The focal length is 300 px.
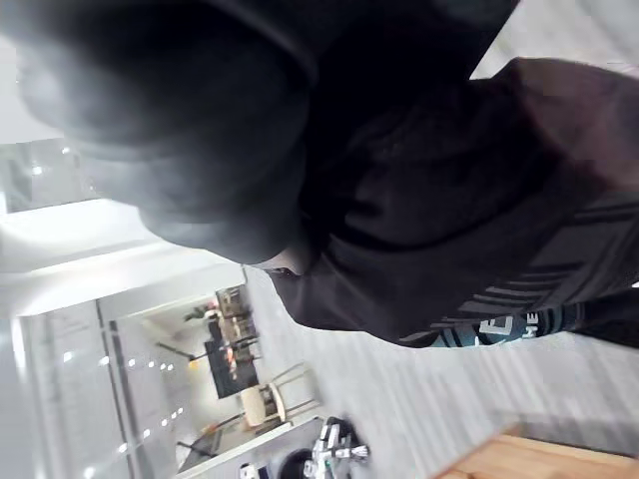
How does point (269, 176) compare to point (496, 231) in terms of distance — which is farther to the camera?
point (496, 231)

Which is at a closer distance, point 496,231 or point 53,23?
point 53,23

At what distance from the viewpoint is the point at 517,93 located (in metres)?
0.101

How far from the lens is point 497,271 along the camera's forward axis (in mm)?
103

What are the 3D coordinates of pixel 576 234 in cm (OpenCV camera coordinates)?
(9.0, -0.6, 10.2)

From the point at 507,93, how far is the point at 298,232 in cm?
8.3

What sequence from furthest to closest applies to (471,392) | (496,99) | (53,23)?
(471,392) → (496,99) → (53,23)

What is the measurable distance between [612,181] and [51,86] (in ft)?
0.468

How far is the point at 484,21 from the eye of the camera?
0.262 feet

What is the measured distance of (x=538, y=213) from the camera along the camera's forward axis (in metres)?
0.097

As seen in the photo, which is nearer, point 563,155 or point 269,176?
point 269,176

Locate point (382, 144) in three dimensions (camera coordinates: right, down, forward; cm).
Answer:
(2.2, -3.2, 9.1)

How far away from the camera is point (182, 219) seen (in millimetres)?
68

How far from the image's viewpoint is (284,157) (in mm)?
63

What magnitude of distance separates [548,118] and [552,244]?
1.88 inches

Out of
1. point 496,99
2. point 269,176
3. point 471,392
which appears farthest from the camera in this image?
point 471,392

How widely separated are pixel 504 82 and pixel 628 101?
0.056 m

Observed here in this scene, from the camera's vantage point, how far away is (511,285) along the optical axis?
0.364 ft

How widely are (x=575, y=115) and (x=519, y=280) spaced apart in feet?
0.213

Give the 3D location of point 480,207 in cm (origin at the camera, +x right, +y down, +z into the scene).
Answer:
(5.4, -1.4, 9.5)

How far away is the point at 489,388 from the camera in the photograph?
3.391 ft

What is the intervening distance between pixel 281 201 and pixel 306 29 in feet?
0.111

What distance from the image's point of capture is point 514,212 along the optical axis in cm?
9.7
